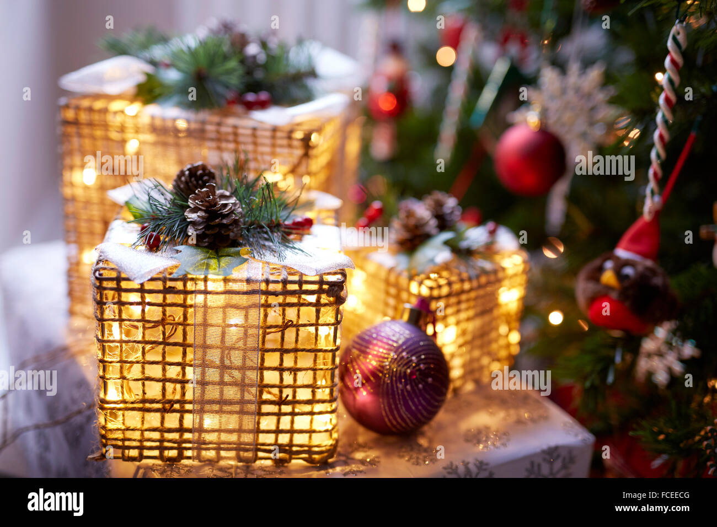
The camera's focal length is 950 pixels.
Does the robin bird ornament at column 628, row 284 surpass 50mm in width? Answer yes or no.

Yes.

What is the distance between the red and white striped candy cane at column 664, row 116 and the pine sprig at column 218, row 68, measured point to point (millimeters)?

326mm.

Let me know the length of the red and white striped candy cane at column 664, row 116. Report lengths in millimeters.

136mm.

